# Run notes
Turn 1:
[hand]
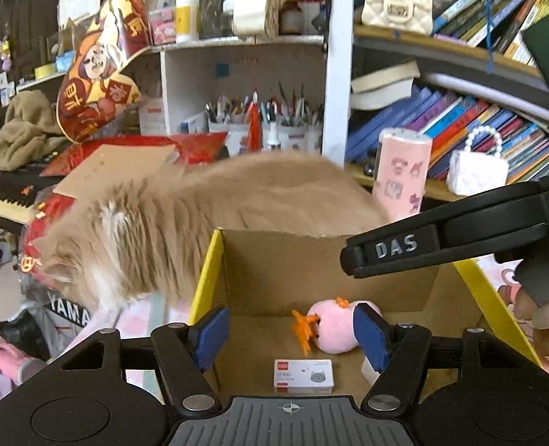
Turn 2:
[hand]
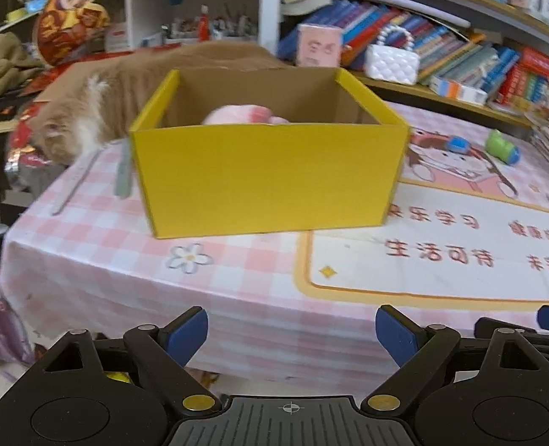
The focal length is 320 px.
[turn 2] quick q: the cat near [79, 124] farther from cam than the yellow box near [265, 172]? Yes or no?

yes

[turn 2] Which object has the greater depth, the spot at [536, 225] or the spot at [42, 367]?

spot at [536, 225]

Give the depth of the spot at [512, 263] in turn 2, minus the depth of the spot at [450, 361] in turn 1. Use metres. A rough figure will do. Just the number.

0.21

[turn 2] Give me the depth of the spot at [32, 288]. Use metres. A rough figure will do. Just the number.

0.34

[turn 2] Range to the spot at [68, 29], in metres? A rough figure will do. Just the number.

0.62

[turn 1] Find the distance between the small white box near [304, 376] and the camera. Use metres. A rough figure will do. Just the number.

0.27

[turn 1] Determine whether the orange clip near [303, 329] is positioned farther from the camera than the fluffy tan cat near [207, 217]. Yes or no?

no

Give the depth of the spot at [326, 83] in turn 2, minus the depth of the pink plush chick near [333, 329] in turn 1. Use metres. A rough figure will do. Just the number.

0.14

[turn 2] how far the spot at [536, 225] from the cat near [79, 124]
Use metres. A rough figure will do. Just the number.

0.72

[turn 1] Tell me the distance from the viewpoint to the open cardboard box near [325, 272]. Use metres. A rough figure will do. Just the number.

0.31

